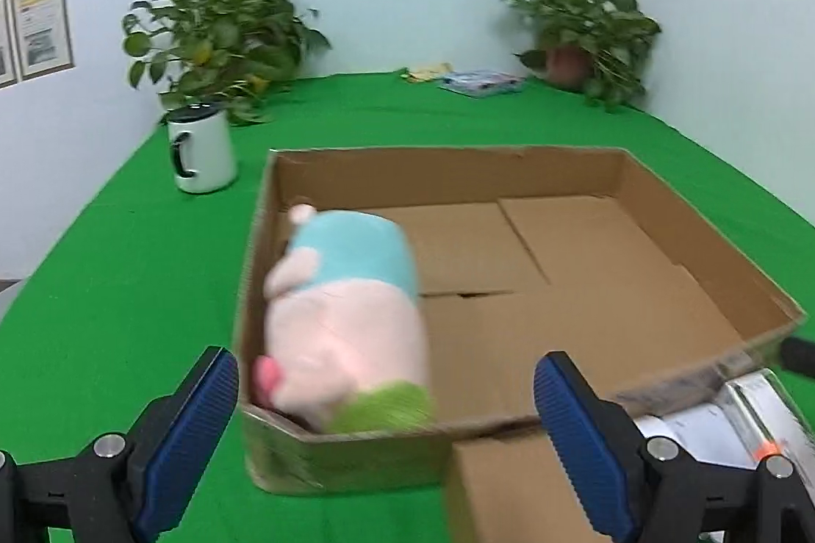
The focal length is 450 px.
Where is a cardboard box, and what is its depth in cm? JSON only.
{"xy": [542, 249], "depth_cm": 44.3}
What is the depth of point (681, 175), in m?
0.65
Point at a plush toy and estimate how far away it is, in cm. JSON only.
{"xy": [342, 365], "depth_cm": 22.8}
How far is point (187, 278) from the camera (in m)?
0.42
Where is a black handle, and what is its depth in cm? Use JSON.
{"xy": [183, 137], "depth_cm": 53.1}
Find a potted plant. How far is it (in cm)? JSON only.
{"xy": [595, 40], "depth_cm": 92.8}
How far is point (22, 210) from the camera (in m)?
1.28
